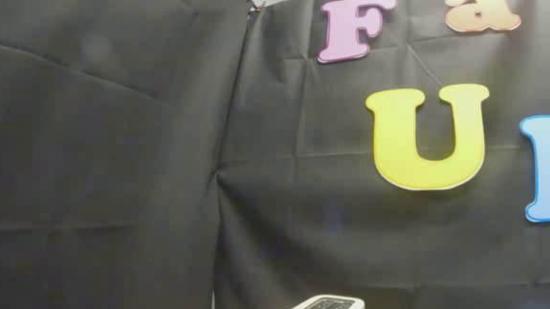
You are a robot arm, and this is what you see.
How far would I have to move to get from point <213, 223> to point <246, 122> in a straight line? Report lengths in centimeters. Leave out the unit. 40.1
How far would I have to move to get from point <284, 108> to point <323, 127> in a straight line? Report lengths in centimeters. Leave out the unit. 17.5
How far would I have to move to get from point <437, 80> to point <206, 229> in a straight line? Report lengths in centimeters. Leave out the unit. 86.7
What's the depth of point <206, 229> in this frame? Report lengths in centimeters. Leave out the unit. 89.1
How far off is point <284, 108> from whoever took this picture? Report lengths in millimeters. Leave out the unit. 1033
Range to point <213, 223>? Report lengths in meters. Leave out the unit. 0.922
